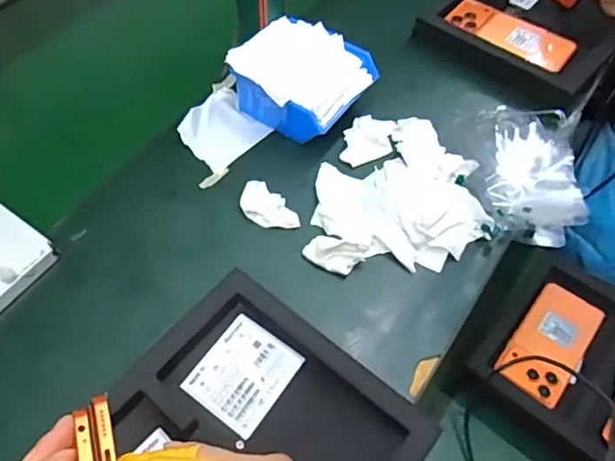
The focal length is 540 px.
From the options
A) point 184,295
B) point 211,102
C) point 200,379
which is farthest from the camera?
point 211,102

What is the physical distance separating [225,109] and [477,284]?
35.0cm

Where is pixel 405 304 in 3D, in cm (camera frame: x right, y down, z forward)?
(9.1, 6.9, 52.2)

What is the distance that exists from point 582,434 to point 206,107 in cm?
57.6

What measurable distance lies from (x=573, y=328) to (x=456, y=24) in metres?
0.42

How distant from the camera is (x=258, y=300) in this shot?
0.48 meters

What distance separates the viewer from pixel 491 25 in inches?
29.02

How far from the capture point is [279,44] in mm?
615

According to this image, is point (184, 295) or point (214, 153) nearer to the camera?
point (184, 295)

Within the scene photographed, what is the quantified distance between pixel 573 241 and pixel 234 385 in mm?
672

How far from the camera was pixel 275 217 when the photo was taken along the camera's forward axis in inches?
22.09

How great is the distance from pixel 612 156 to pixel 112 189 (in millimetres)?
742

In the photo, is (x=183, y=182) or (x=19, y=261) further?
(x=183, y=182)

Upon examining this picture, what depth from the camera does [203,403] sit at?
0.45m

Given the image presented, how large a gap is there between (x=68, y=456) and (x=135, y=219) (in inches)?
12.01

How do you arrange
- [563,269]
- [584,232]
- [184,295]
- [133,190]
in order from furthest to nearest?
[584,232] > [563,269] > [133,190] > [184,295]

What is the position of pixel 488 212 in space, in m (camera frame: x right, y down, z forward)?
(0.185, -0.020, 0.572)

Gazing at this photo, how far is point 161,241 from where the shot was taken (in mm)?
539

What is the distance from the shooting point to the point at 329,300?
523 millimetres

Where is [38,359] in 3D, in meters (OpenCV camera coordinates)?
(-0.241, 0.115, 0.468)

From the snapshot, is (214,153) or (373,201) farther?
(214,153)

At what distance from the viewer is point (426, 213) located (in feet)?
1.85

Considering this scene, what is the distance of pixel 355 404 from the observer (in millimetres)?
453
